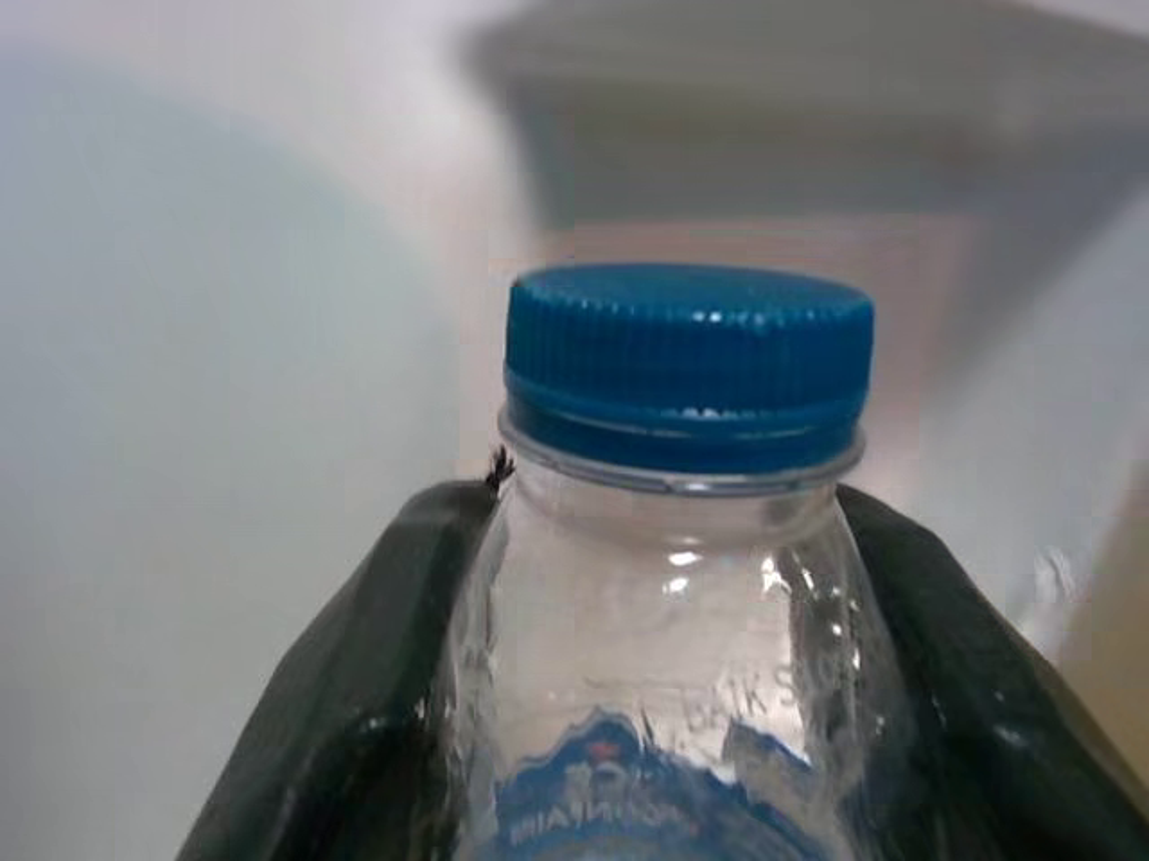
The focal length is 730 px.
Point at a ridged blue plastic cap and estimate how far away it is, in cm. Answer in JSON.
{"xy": [688, 357], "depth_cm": 6.0}
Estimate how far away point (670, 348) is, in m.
0.060
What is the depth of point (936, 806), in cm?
6.1
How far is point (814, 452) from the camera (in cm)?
6.8
